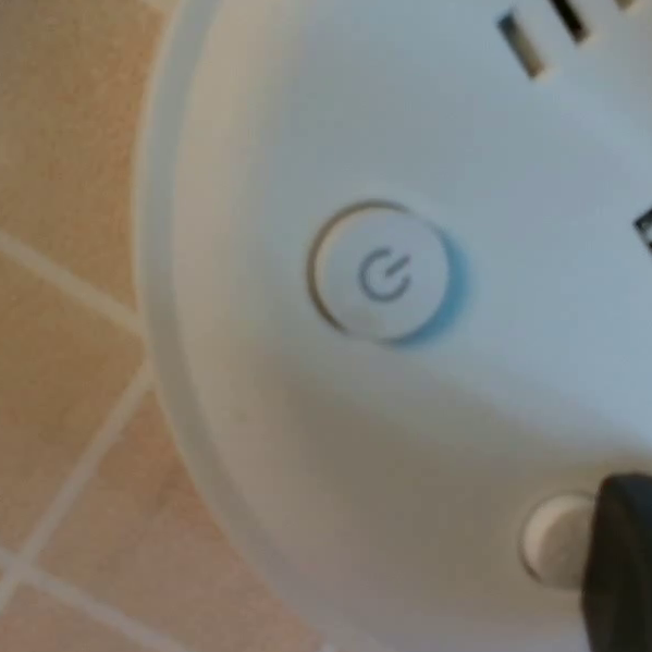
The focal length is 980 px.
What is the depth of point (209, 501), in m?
0.119
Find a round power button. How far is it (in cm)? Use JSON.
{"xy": [381, 267], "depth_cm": 11.1}
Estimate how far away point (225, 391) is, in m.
0.115
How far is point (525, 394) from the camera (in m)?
0.118
